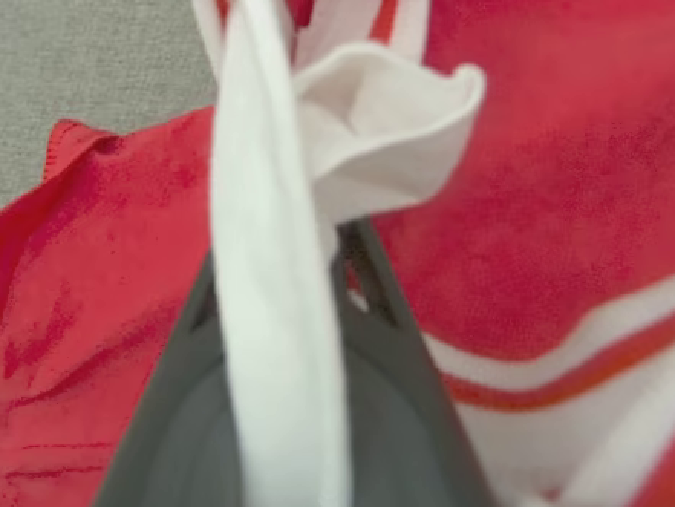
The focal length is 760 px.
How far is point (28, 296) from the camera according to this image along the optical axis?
9.10 inches

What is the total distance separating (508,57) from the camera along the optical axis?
20.4cm

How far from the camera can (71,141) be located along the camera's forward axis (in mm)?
245

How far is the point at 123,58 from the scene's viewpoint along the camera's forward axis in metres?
0.26

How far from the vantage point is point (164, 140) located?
22.5 centimetres

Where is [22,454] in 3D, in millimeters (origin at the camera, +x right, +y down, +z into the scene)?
(-92, 59, 223)

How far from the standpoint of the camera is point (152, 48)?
0.25m

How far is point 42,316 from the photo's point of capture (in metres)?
0.23

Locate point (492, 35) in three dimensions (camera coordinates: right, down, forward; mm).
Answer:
(43, -60, 207)

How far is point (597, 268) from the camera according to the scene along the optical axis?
0.636ft

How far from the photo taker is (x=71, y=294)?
0.23 m
